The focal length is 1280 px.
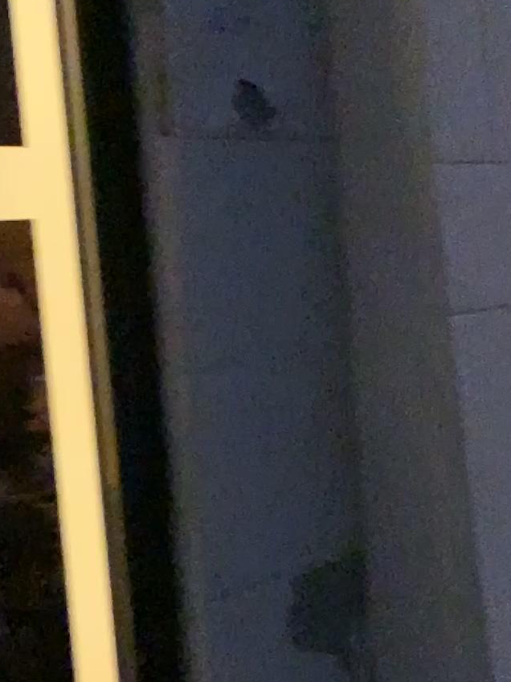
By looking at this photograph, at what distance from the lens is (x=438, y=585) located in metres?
1.76

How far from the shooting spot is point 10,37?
1.50 metres

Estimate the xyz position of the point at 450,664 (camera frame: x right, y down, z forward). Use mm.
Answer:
(265, 440, 1766)

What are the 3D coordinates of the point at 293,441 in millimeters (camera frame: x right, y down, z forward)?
(51, 136, 1741)

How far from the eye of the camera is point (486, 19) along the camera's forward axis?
187 cm

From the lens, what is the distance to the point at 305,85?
69.2 inches

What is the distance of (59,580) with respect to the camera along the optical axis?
5.49ft

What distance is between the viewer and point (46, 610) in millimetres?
1565

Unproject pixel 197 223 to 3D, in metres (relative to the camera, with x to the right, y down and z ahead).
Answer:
(-0.07, -0.15, 1.63)

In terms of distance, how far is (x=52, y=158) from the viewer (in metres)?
1.53

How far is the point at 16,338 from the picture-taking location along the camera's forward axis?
147 centimetres

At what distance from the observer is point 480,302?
182 centimetres
